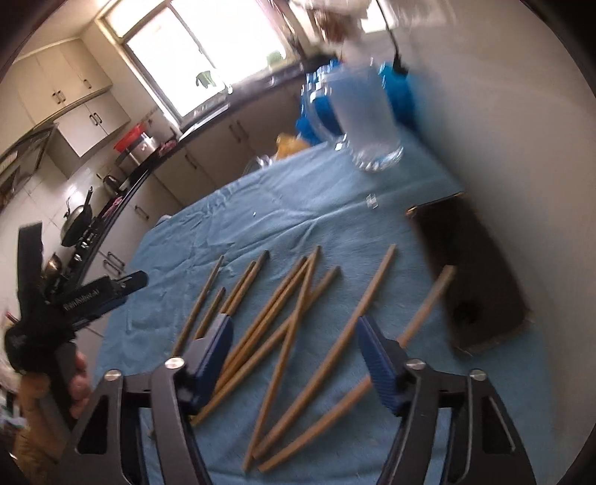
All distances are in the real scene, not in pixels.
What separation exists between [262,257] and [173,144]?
60.98 inches

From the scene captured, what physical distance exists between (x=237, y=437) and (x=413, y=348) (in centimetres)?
17.8

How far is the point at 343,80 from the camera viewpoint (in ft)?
0.713

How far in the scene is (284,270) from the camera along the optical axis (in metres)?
0.263

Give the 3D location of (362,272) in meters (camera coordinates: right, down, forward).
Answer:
(0.068, 0.015, 0.217)

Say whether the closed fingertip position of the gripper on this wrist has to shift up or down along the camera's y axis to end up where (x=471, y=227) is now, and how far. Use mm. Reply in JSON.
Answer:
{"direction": "up", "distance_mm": 67}

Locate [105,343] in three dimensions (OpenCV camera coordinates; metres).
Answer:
(-0.420, 0.192, 0.356)

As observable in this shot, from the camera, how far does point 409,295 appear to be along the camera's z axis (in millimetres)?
182

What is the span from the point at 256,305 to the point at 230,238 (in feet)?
0.460

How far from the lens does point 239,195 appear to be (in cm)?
42.5

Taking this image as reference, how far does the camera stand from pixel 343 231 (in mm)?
258

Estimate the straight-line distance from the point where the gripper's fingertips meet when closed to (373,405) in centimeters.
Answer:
9.8

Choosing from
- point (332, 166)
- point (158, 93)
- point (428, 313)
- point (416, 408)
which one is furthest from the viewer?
point (158, 93)

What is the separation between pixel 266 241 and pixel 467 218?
0.248 m

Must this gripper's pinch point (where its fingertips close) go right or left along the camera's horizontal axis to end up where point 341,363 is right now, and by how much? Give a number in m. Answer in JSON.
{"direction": "right", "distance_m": 0.039}

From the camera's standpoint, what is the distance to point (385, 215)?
24.5 cm

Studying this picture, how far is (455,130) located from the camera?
297 mm

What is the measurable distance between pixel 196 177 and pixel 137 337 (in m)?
1.383

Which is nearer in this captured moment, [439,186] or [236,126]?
[439,186]

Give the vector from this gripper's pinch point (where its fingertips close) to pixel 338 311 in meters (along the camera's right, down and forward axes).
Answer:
(0.040, 0.013, 0.076)

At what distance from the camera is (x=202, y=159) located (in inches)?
52.53

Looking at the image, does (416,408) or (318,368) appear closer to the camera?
(416,408)

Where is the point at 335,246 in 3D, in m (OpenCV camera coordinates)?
(0.046, -0.012, 0.250)

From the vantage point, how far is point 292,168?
0.401m

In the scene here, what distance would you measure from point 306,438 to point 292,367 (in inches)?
2.66

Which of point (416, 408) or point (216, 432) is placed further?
point (216, 432)

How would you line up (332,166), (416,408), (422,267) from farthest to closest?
(332,166) → (422,267) → (416,408)
